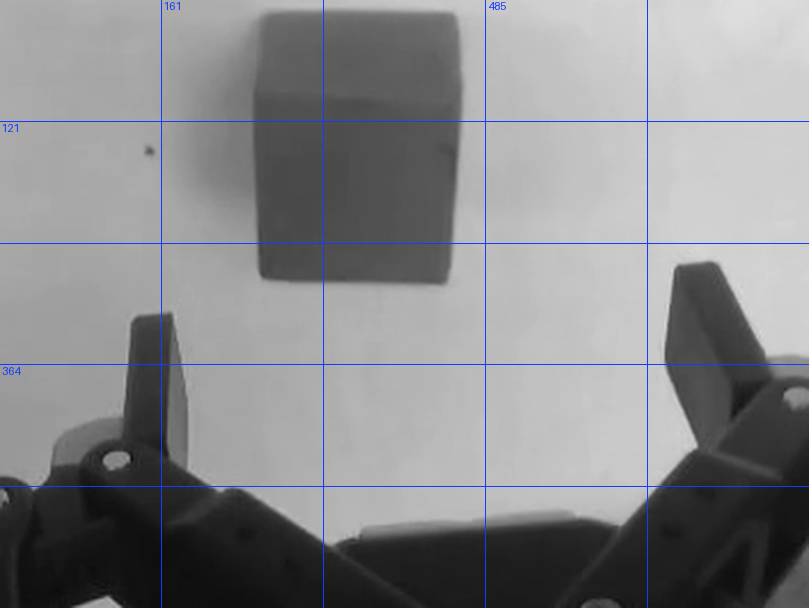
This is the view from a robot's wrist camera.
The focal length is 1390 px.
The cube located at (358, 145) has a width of 1.8 inches.
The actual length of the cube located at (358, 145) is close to 2.6 inches.
